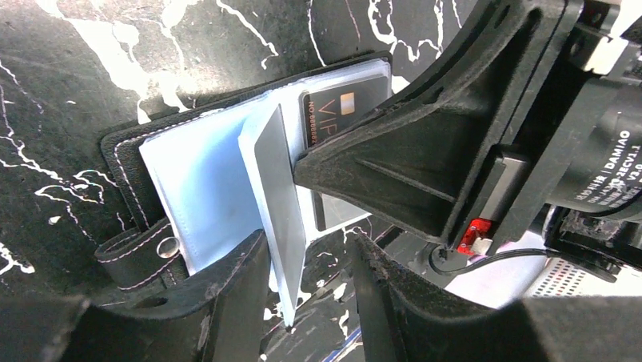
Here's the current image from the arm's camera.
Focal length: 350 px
**What's the lateral misalignment of the black VIP card at (336, 106) relative to the jaws? Measure in meters.**
0.014 meters to the right

**how far ahead along the gripper direction is the black VIP card at (336, 106)
A) 0.073 meters B) 0.158 meters C) 0.015 meters D) 0.033 meters**
A)

